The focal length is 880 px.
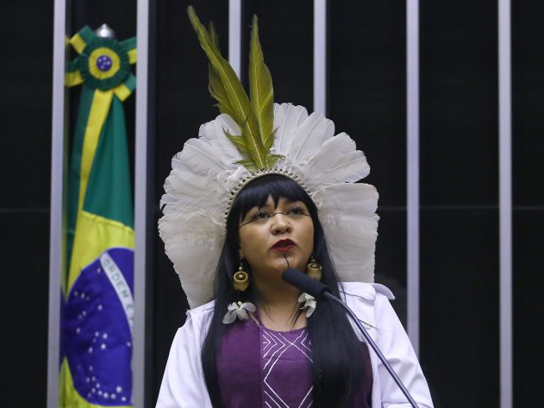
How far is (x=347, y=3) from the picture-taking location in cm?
511

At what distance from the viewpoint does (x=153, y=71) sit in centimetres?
513

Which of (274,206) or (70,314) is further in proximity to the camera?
(70,314)

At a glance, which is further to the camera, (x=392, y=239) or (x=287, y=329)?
(x=392, y=239)

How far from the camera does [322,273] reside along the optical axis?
2.61m

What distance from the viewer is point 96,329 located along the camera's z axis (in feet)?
16.7

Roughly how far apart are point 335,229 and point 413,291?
2.29 metres

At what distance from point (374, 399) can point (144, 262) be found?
2.73m

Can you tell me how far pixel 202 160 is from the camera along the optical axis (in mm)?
2716

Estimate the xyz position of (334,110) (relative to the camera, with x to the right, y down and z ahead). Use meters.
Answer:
(0.36, -0.54, 5.11)

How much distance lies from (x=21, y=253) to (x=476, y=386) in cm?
275

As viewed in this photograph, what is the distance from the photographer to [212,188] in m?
2.68

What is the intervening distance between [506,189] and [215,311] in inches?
107

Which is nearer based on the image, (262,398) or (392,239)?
(262,398)

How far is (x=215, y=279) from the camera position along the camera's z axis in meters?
2.71

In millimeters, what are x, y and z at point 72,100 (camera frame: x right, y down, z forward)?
(-1183, -614, 5208)

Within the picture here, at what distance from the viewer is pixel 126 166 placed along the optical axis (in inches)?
202

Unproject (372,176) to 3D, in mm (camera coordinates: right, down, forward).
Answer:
(581, -159, 5080)

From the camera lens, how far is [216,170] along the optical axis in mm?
2687

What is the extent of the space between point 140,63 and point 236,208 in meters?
2.62

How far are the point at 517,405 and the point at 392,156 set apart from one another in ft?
5.16
